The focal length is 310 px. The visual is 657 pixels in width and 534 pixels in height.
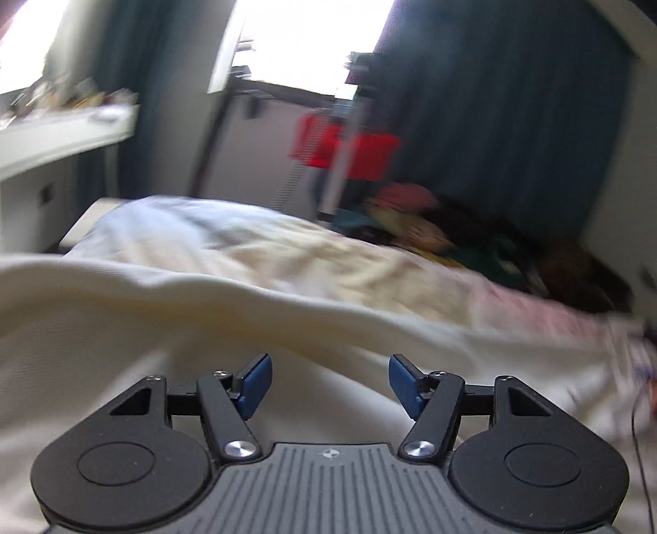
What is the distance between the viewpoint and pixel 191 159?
138.1 centimetres

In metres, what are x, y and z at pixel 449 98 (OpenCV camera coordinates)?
(0.571, -0.907, 1.202)

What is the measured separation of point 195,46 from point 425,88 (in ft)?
3.842

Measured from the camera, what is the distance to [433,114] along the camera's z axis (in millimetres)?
1249

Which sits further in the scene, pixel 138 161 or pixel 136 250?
pixel 138 161

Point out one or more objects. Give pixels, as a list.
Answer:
- white garment (173,312)
- white desk (62,136)

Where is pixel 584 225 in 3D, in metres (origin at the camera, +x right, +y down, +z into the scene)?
(1.718, -0.406, 1.512)

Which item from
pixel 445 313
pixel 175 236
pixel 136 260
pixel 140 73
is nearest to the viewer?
pixel 136 260

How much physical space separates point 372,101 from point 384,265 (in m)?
1.147

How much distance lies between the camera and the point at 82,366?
142mm

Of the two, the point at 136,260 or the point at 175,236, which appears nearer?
the point at 136,260

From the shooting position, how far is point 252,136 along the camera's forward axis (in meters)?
1.337

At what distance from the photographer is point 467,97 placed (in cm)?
119.3

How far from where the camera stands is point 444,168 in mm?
1389

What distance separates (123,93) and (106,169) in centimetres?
39.9

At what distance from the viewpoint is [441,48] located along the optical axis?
106.5 cm

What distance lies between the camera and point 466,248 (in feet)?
3.672

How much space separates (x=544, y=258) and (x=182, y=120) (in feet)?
7.018
